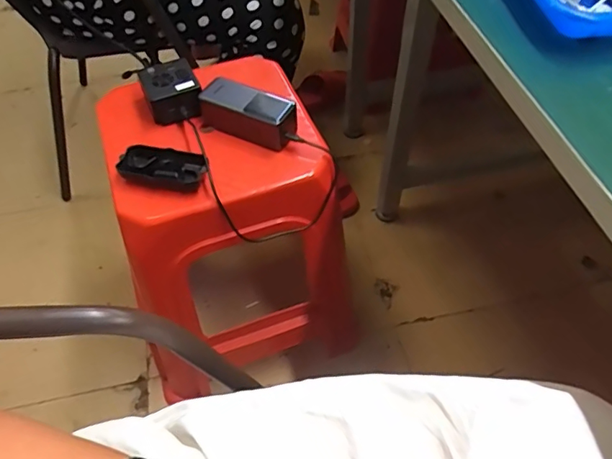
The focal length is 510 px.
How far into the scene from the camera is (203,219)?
0.649 metres

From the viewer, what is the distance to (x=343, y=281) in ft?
2.813

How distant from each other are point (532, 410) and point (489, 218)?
39.37 inches

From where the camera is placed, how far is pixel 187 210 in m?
0.637

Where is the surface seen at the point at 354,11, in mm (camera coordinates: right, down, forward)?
(112, -503, 1163)

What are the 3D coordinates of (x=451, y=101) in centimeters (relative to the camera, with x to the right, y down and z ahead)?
(36.3, -31.9, 126.3)

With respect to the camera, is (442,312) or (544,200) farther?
(544,200)

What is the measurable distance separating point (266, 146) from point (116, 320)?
36.4 centimetres

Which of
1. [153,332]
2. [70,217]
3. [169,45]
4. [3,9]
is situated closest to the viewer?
[153,332]

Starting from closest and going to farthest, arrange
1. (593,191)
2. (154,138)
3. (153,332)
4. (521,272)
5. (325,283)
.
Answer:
(593,191) → (153,332) → (154,138) → (325,283) → (521,272)

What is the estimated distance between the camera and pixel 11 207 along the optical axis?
1.288m

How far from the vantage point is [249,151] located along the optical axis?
700 millimetres

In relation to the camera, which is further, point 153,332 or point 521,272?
point 521,272

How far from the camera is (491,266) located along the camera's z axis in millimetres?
1170

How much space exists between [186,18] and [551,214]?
93.6 centimetres

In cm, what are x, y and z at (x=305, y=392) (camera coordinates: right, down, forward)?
(0.0, 12.7, 39.5)

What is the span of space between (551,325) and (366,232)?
443mm

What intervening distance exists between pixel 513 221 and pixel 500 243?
0.069 metres

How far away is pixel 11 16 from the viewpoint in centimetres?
204.8

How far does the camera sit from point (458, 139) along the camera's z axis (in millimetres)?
1268

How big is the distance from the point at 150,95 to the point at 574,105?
0.574m

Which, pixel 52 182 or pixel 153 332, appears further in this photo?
pixel 52 182

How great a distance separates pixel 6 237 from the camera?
1.274 metres
